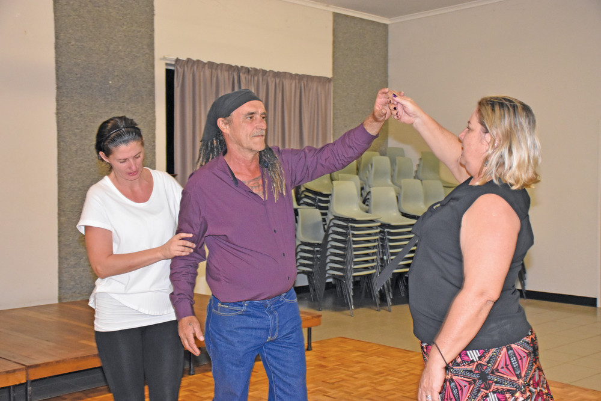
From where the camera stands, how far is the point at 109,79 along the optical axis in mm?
6070

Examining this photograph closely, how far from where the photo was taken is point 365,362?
4.67 meters

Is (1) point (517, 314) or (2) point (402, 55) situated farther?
(2) point (402, 55)

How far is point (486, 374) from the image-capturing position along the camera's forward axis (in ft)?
5.46

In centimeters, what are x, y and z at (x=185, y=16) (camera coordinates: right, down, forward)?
(-131, -209, 678)

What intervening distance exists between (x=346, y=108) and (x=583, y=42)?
316 cm

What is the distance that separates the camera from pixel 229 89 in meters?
7.07

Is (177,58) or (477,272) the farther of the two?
(177,58)

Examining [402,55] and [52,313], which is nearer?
[52,313]

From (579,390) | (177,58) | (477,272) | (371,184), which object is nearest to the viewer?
(477,272)

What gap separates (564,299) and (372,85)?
13.2 ft

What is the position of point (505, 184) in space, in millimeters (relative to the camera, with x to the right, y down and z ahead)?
(571, -44, 1666)

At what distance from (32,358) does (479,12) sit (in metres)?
7.07

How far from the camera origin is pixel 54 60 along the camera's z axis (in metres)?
5.70

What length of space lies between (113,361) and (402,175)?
6.57 metres

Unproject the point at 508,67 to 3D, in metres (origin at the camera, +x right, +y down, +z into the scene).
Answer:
(2.72, -1.74, 7.82)

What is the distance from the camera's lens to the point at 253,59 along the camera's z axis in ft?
24.4

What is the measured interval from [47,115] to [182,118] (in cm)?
146

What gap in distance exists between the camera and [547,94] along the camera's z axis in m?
7.42

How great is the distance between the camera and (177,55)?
22.0ft

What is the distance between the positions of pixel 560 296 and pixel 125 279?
6.41 meters

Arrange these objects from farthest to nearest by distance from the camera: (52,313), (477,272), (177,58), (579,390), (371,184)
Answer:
1. (371,184)
2. (177,58)
3. (52,313)
4. (579,390)
5. (477,272)

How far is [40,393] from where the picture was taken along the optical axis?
399 centimetres
